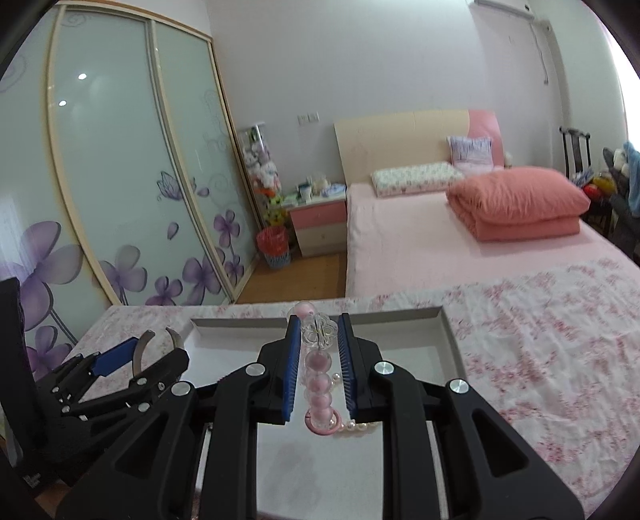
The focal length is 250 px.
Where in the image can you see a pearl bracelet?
[360, 427]

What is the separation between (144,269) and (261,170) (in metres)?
1.264

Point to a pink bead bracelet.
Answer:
(319,386)

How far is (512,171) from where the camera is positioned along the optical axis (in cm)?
89.9

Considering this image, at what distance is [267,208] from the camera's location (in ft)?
6.862

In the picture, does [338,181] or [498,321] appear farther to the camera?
[338,181]

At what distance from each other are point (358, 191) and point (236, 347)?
5.644 ft

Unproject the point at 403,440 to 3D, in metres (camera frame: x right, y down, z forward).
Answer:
(0.021, 0.045, 0.047)

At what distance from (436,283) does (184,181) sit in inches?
57.51

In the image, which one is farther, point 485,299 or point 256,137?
point 256,137

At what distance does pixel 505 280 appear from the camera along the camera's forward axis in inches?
10.99

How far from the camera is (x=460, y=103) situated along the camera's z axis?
156.7 cm

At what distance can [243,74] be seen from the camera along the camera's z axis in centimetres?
166.9

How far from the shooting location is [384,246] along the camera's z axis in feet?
3.514

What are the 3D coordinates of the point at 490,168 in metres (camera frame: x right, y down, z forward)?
(1.366, -0.731, 1.533)

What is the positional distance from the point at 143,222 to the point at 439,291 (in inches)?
51.22

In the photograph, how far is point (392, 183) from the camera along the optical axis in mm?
1572

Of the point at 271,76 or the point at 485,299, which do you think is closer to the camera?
the point at 485,299

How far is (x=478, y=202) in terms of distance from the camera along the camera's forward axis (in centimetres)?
85.8
